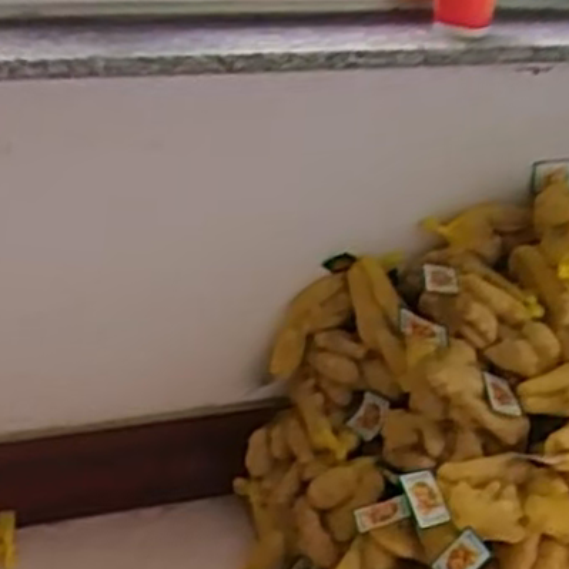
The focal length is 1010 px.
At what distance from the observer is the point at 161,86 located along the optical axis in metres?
0.930

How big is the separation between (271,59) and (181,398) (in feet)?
1.716

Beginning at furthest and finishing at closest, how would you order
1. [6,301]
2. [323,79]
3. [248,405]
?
[248,405], [6,301], [323,79]

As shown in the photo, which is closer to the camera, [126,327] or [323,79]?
[323,79]

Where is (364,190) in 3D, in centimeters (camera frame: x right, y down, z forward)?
(9.2, -10.8, 115.4)

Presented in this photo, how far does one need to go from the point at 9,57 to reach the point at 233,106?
0.706 feet

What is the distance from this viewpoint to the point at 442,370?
1.050 meters

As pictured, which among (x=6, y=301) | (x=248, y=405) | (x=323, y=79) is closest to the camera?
(x=323, y=79)

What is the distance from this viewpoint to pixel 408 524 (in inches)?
41.27

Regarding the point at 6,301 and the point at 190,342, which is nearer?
the point at 6,301

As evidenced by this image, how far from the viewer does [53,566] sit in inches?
46.18

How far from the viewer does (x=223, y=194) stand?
1.096 m

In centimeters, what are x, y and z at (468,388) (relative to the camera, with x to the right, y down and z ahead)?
(19.3, 10.9, 104.7)

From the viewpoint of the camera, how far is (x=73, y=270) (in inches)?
44.67

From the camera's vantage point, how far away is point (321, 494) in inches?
44.45

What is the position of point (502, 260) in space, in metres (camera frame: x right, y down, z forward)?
(0.269, -0.030, 1.233)

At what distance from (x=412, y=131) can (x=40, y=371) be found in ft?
1.723

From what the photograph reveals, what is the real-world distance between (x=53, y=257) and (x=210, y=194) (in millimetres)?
186

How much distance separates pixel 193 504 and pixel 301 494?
7.61 inches

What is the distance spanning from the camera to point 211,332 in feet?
4.138

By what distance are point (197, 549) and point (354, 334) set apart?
31.9 cm

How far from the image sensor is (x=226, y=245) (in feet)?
3.823
